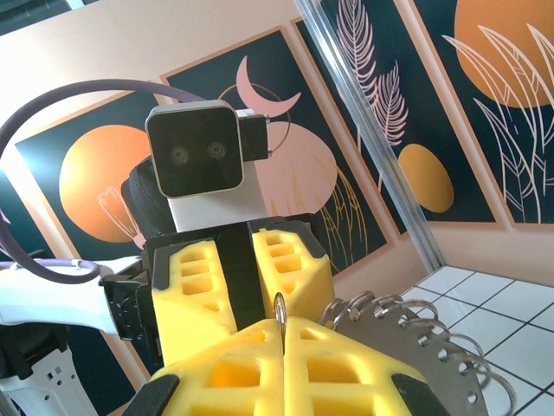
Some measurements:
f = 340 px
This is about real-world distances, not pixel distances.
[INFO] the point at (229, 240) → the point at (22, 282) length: 29 centimeters
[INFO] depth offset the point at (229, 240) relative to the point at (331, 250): -69 centimeters
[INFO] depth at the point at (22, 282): 34 centimeters
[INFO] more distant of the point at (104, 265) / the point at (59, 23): the point at (59, 23)
